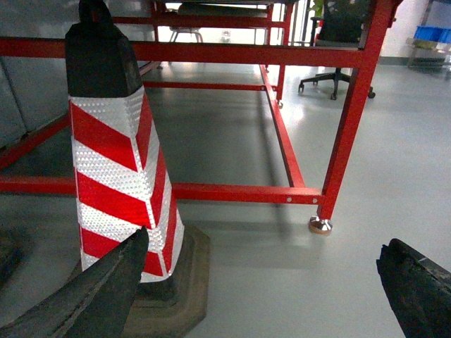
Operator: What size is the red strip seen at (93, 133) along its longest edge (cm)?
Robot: Estimated 12.0 centimeters.
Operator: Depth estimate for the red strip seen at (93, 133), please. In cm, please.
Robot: It's 49.1 centimeters away.
